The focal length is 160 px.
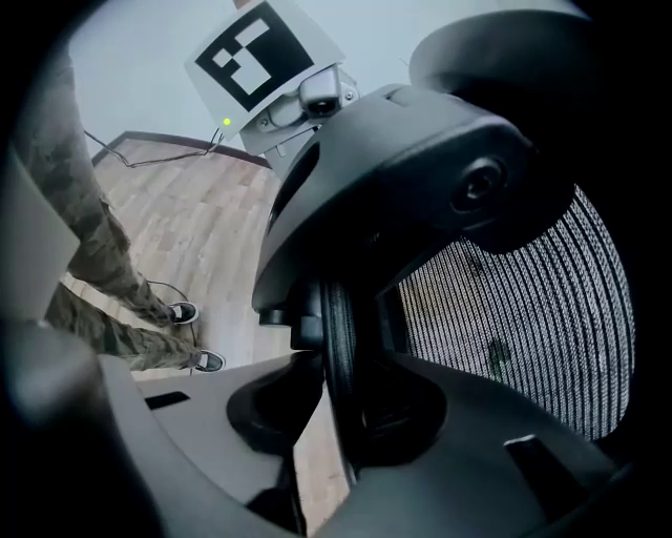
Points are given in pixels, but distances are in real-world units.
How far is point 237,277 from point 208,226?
415 mm

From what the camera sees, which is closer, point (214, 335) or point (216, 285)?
point (214, 335)

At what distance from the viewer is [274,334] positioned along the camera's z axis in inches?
32.08

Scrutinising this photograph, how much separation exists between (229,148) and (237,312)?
5.124ft

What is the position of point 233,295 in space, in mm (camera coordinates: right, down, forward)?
(-577, 149, 781)

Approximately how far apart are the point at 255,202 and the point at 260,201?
0.155 ft

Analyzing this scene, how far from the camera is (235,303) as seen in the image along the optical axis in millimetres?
770

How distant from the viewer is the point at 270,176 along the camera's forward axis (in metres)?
1.329

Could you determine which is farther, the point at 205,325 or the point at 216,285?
the point at 216,285

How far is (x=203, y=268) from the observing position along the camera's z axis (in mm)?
739

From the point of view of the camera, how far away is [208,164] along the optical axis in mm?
1007

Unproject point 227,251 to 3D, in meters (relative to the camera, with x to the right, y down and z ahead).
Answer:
(-0.678, -0.106, 0.856)

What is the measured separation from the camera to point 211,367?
1.853 feet

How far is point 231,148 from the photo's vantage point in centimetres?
116.0

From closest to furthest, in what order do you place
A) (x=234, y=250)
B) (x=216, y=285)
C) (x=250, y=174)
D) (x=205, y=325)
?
(x=205, y=325) → (x=216, y=285) → (x=234, y=250) → (x=250, y=174)

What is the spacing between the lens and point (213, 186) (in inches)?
37.96

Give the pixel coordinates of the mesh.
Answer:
(525, 315)

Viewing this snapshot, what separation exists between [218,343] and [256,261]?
52.1 centimetres
